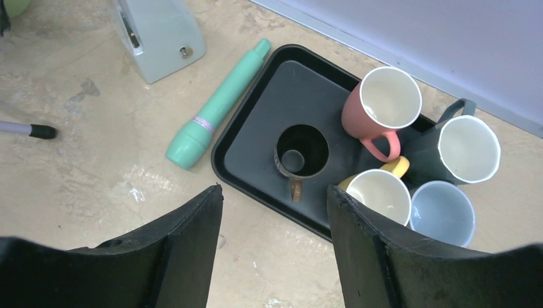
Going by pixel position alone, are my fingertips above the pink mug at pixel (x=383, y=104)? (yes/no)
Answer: No.
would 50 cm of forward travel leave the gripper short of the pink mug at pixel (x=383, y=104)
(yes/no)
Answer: No.
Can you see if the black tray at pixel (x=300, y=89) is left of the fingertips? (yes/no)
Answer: No.
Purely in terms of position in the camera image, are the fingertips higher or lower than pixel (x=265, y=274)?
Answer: In the camera image, the fingertips appear higher than pixel (x=265, y=274).
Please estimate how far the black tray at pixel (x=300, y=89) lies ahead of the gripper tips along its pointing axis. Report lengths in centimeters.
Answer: Around 30 cm to go.
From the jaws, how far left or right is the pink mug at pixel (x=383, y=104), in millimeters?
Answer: 161 mm to the right to line up with the pink mug at pixel (x=383, y=104).
